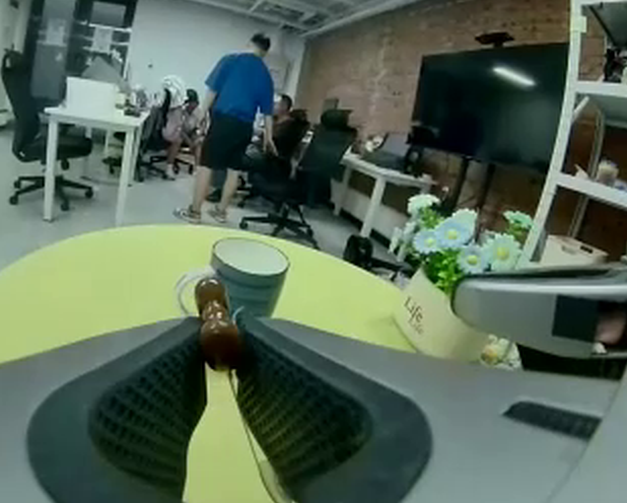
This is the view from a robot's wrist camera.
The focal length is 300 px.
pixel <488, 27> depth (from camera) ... 2342 millimeters
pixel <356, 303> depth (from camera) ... 536 millimeters
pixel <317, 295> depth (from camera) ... 524 millimeters
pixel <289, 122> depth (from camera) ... 3138 millimeters
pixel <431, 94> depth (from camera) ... 2430 millimeters
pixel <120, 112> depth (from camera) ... 1715 millimeters
